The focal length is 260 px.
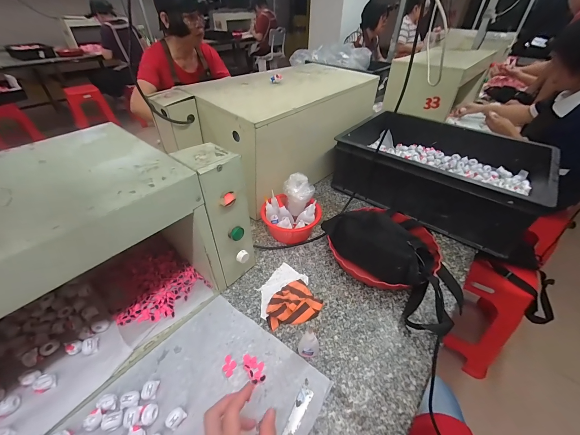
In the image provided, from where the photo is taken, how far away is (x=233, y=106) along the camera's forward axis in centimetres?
59.5

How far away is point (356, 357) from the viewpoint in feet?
1.495

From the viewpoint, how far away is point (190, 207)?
1.279 ft

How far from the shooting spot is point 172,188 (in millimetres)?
355

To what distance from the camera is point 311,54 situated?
1.754m

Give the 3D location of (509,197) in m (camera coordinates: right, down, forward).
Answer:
(0.471, -0.044, 0.554)

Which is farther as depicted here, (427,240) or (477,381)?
(477,381)

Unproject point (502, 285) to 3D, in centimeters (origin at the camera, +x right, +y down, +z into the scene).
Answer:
(73.2, 23.3, 88.8)

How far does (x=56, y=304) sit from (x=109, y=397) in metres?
0.220

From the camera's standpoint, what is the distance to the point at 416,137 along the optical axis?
93.9cm

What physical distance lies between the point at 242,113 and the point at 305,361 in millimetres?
515

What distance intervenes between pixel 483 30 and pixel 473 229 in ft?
4.647

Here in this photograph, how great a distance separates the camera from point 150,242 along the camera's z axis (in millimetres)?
576

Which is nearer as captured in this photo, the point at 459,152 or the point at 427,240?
the point at 427,240

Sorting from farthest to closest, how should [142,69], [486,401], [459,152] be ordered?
1. [142,69]
2. [486,401]
3. [459,152]

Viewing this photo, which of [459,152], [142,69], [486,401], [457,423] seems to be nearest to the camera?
[457,423]

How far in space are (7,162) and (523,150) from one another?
118.2 centimetres

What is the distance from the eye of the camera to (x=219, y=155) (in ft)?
1.376

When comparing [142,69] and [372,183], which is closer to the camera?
[372,183]

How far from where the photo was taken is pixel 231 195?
43.7 centimetres

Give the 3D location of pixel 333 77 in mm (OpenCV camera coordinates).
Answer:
(140, -450, 831)

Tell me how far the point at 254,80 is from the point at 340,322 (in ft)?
2.298

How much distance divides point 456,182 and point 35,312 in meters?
0.906
